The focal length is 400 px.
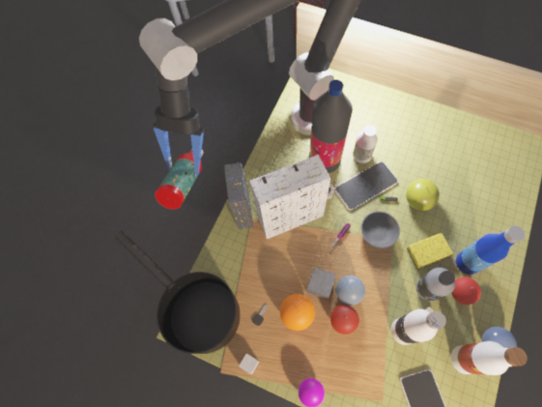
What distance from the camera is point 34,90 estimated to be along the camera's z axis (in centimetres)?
199.6

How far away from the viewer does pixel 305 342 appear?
3.020 ft

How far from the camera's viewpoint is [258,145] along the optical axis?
112.4 centimetres

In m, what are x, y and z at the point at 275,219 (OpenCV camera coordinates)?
(0.012, 0.037, 0.918)

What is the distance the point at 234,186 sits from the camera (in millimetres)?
880

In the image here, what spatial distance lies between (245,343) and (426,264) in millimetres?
461

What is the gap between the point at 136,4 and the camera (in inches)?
85.97

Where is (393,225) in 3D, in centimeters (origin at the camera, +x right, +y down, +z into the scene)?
(30.5, 5.5, 99.7)

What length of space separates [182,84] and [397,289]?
2.184 feet

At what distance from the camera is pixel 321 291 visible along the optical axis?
2.984 feet

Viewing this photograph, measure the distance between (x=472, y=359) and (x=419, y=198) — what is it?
1.214ft

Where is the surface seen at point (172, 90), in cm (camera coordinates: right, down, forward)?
(-19.1, -22.0, 79.1)

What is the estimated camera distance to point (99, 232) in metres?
1.698

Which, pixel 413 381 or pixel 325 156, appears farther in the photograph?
pixel 325 156

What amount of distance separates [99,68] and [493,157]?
1823 mm

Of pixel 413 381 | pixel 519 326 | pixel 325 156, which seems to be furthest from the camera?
pixel 519 326

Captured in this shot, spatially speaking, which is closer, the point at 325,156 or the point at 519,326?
the point at 325,156

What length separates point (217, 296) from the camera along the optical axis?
3.171 feet

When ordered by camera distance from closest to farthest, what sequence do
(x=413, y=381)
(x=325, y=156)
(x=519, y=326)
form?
(x=413, y=381) < (x=325, y=156) < (x=519, y=326)

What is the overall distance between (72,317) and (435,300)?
1.326 meters

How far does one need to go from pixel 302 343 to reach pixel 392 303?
231 mm

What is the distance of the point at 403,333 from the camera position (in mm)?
828
